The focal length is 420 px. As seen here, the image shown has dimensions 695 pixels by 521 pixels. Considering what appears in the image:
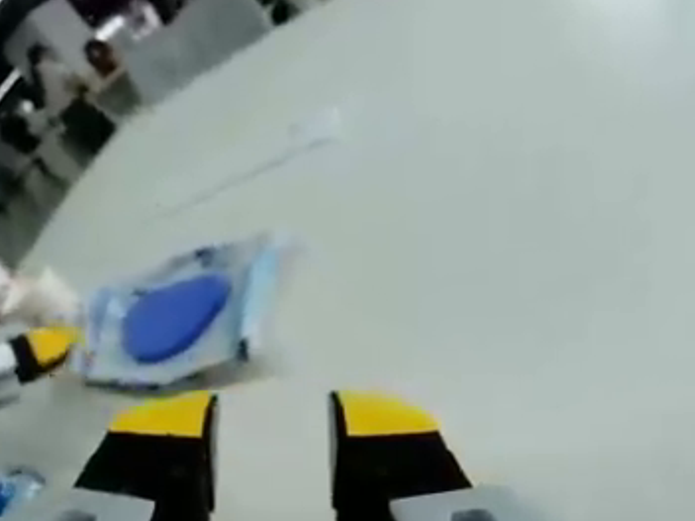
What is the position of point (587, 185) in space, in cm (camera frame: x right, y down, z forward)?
(13.5, -3.6, 20.4)

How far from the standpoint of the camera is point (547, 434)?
0.143 meters

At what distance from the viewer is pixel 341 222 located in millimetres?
285

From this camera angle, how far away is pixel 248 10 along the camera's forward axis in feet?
2.952

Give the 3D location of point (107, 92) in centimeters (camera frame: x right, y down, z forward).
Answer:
(-154.7, -109.3, 225.8)

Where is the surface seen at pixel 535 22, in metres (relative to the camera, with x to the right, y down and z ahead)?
(0.193, -0.214, 0.327)

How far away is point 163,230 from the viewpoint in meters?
0.420

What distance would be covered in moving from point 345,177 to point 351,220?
0.052 m

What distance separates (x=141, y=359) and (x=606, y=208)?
31.1 cm

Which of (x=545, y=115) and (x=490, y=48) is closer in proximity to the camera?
(x=545, y=115)

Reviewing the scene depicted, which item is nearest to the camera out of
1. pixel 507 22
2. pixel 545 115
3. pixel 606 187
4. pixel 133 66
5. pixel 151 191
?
pixel 606 187

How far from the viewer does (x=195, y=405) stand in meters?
0.093

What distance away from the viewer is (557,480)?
0.423ft

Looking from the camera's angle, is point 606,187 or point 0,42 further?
point 0,42

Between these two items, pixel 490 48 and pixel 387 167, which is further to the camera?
pixel 490 48

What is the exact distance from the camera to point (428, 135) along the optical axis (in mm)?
302

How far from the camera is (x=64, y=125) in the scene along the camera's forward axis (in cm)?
295.9

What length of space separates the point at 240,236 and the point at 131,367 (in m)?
0.139

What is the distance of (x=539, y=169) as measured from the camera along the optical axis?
8.98 inches

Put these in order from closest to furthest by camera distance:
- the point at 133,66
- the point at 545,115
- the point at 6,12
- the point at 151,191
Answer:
the point at 545,115, the point at 151,191, the point at 133,66, the point at 6,12

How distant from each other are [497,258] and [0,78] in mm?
5347

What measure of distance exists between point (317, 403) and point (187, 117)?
0.637m

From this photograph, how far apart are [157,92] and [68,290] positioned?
0.923 metres
